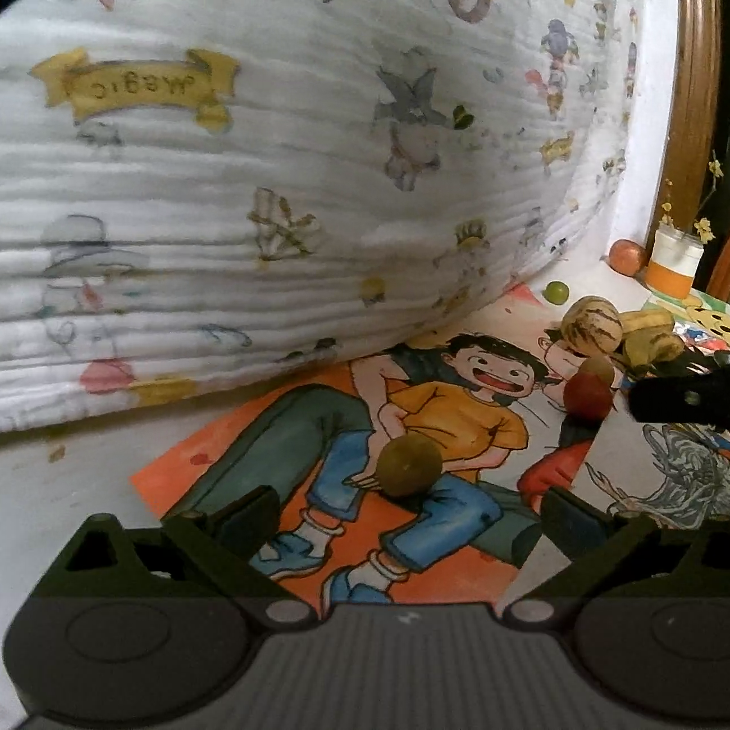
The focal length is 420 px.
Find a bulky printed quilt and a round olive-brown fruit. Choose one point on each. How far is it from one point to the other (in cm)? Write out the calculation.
Bulky printed quilt: at (236, 196), depth ≈ 13.2 cm
Round olive-brown fruit: at (408, 470), depth ≈ 16.9 cm
Difference across the image ≈ 12.2 cm
Depth difference = 16.9 − 13.2 = 3.7 cm
Distance = √(difference across the image² + depth difference²) = √(12.2² + 3.7²) = 12.7 cm
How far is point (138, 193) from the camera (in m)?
0.105
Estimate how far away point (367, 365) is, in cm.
25.2
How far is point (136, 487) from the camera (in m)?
0.148
